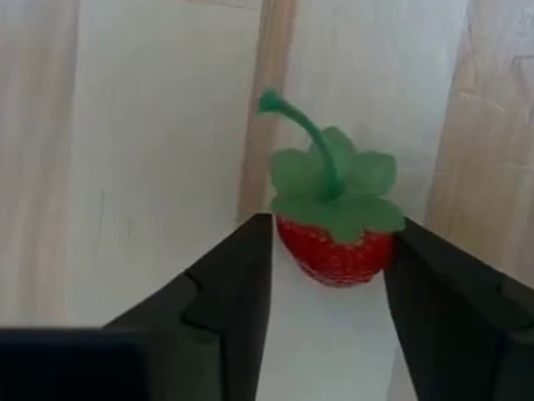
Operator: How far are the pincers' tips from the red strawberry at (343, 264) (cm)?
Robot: 1.3 centimetres
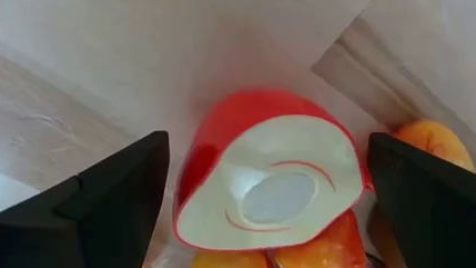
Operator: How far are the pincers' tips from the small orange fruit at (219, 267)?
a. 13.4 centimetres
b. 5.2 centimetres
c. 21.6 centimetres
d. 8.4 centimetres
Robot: b.
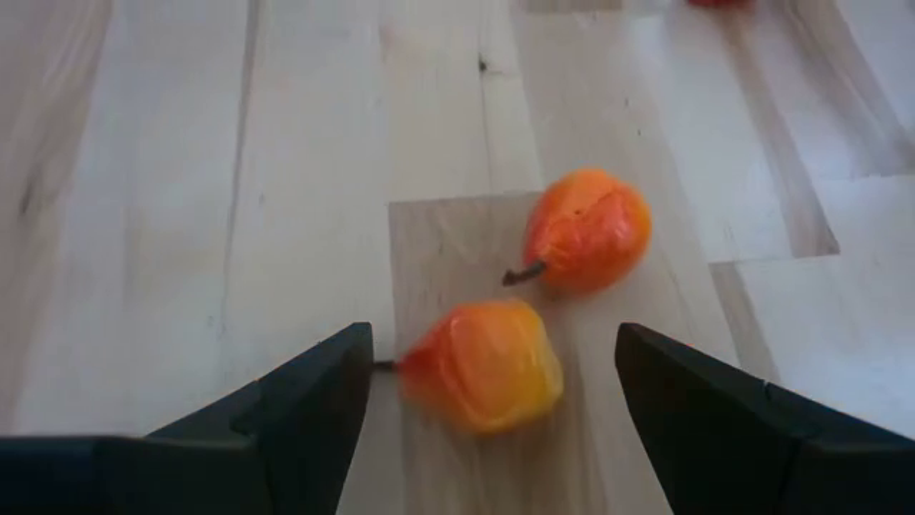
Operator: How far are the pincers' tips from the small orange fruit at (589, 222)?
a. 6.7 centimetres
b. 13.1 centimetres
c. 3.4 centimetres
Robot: c.
